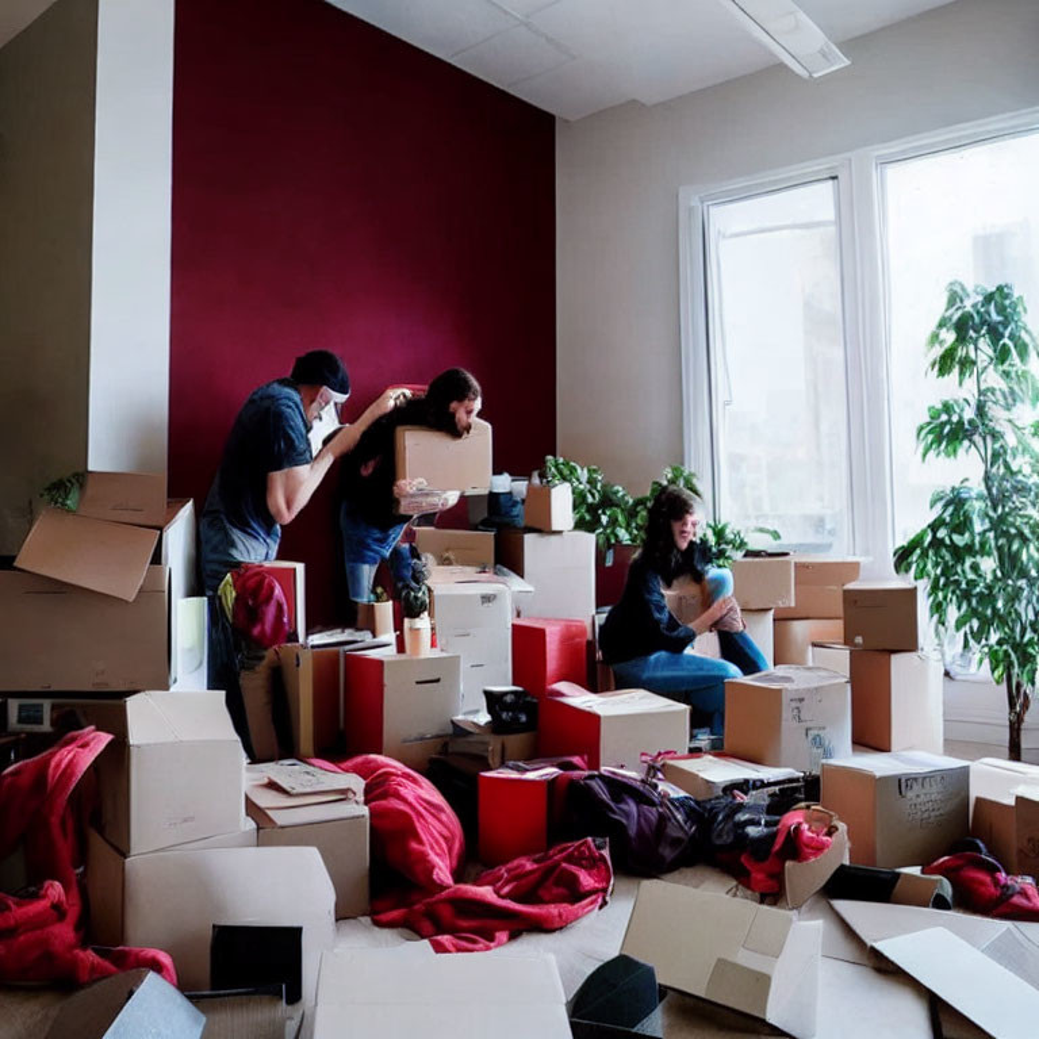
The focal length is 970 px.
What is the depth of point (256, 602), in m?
3.104
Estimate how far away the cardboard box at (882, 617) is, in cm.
357.0
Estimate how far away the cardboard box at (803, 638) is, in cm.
427.3
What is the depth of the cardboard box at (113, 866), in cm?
201.6
